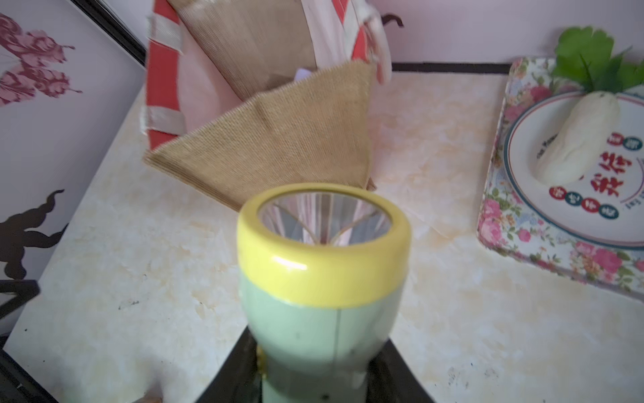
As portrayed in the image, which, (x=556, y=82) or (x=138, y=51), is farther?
(x=138, y=51)

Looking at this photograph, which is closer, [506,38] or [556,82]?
[556,82]

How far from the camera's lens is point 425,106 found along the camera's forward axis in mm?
396

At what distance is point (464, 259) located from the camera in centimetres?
31.2

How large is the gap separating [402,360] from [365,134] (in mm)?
211

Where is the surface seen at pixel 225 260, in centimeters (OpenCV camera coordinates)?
(-15.9, 11.2, 40.5)

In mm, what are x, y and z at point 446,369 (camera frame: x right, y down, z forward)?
(166, 205, 281)

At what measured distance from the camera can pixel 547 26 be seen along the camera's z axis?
35.2cm

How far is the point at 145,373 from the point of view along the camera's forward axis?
37.7cm

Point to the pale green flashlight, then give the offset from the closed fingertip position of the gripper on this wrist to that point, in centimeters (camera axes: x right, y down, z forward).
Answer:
[320,335], offset (0.1, -1.9, -4.2)

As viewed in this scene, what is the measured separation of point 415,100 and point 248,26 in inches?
11.65

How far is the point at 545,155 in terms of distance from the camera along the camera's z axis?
0.290 m

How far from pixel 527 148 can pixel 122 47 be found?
37.02 inches

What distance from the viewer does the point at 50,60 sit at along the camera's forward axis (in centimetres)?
51.2

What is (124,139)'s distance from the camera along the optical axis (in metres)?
0.581

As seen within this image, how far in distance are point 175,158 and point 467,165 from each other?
0.388 meters

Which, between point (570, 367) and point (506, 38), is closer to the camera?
point (570, 367)

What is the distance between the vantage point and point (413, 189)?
1.177 ft
